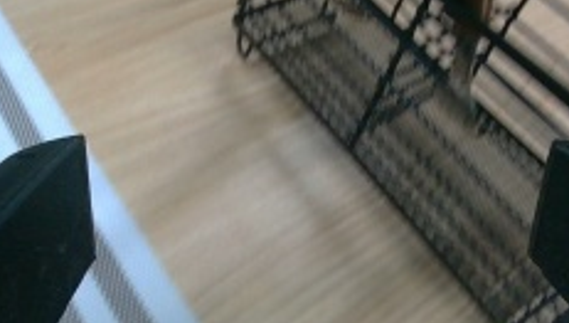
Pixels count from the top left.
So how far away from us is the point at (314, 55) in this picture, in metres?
About 0.308 metres.

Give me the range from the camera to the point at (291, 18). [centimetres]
About 32.1 centimetres.

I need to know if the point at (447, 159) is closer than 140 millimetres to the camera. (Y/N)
N.

